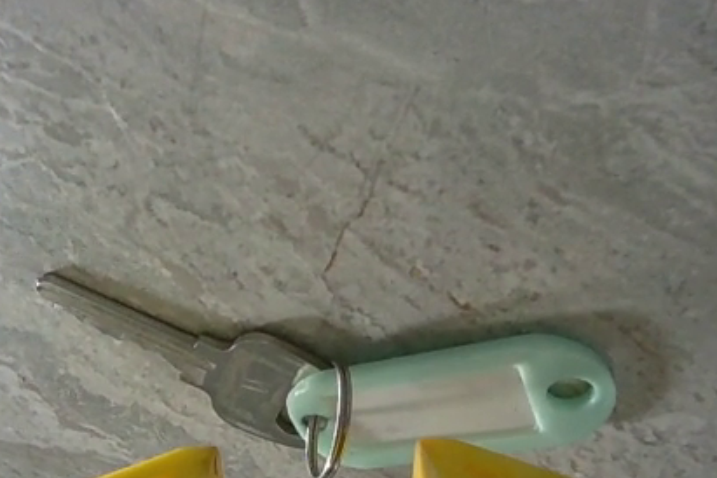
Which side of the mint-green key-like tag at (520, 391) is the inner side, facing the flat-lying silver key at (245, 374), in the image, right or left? left
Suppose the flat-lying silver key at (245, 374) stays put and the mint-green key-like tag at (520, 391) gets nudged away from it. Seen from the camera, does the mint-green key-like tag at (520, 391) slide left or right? right
